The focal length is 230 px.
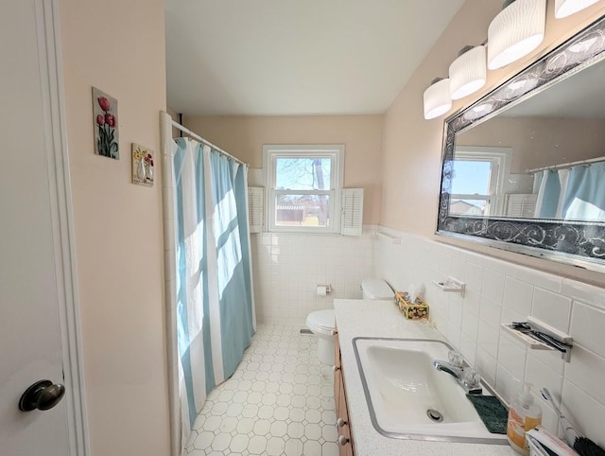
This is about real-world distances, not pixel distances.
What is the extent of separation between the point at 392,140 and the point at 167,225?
1.86 meters

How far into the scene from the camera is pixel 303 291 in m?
2.52

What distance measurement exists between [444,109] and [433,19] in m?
0.49

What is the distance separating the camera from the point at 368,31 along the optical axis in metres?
1.27

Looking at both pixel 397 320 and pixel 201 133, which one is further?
pixel 201 133

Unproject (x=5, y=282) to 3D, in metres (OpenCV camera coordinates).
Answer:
(-0.61, 0.11, 0.48)

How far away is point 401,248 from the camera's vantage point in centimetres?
170

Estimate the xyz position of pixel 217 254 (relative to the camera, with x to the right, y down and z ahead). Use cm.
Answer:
(-65, 20, 179)

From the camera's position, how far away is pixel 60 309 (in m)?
0.58

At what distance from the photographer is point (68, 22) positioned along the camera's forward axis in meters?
0.60

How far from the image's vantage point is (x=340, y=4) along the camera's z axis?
111 cm

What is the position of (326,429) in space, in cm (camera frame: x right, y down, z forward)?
(15, 123, 143)

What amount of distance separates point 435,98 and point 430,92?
0.06 metres

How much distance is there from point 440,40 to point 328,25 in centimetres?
62

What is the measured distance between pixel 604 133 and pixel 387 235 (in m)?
1.58

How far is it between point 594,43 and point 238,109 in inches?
89.8

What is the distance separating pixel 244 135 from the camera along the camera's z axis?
2459mm

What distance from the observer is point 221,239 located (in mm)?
1854

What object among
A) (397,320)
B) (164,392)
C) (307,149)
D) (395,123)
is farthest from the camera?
(307,149)

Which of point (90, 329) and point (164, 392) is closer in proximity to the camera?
point (90, 329)

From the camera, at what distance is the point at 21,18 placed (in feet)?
1.61

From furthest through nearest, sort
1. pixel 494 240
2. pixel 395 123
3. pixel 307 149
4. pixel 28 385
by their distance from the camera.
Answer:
pixel 307 149
pixel 395 123
pixel 494 240
pixel 28 385
